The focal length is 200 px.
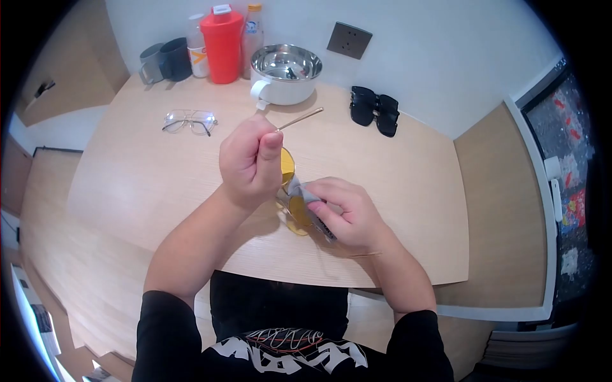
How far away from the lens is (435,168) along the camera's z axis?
487 millimetres

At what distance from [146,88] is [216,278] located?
59.7cm

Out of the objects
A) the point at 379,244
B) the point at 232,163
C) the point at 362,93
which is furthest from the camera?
the point at 362,93

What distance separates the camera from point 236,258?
31.2cm

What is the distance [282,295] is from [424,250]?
1.325ft

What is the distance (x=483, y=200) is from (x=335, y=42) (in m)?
0.698

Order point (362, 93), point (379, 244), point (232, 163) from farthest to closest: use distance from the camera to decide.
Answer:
point (362, 93)
point (379, 244)
point (232, 163)

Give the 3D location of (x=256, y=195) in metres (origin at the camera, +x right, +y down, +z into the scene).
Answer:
(-0.046, -0.009, 0.199)

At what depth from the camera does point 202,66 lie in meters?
0.354

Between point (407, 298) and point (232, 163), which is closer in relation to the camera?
point (232, 163)

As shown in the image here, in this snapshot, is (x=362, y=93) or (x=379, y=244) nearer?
(x=379, y=244)

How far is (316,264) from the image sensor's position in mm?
336

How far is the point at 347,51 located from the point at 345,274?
0.490 meters

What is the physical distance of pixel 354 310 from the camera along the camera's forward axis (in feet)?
3.565

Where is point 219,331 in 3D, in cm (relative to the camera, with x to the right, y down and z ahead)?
(-25.3, 40.0, 47.6)

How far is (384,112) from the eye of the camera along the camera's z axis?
0.463 metres

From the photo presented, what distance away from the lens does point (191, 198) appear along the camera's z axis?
1.070 feet

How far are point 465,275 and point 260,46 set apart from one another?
844mm

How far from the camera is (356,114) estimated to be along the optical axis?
17.75 inches

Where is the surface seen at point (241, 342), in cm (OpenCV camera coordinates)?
(-9.4, 22.1, 24.3)

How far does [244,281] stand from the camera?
47.0cm

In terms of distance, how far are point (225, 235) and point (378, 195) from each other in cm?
36.6
